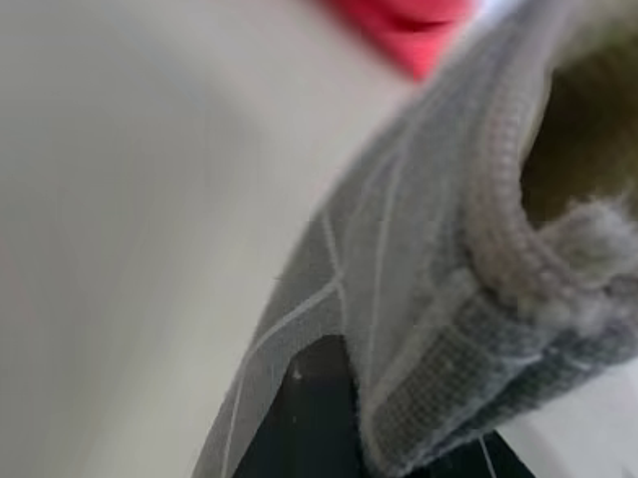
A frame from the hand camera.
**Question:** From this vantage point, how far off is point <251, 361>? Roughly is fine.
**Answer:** The z-distance from the camera to point <251, 361> is 0.12 meters.

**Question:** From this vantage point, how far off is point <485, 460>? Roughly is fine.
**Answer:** The z-distance from the camera to point <485, 460> is 0.06 meters.

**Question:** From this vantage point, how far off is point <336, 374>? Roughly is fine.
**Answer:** The z-distance from the camera to point <336, 374> is 0.07 meters.

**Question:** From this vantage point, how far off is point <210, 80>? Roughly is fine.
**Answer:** The z-distance from the camera to point <210, 80> is 0.25 meters.

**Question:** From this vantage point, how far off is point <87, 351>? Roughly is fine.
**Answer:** The z-distance from the camera to point <87, 351> is 0.15 meters.

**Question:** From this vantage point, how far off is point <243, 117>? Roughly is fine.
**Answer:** The z-distance from the camera to point <243, 117> is 0.25 meters.

